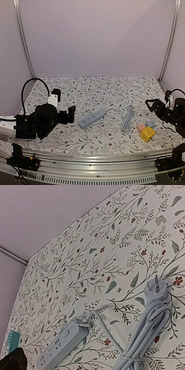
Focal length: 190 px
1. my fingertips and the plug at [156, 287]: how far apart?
202 mm
